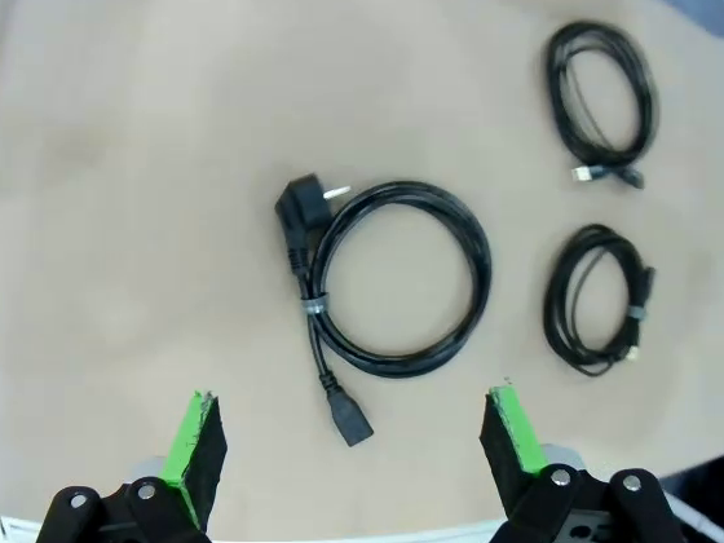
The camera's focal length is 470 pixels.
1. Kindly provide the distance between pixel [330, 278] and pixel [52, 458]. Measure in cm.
Straight line: 27.5 cm.
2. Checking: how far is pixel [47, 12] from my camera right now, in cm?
Roughly 26.7 cm from the viewpoint.
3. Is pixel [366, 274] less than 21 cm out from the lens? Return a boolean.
false
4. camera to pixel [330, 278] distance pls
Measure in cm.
Close to 34.8 cm.
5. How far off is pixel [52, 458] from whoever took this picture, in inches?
I'd estimate 11.8 in.
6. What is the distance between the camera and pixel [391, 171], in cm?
35.2 cm.
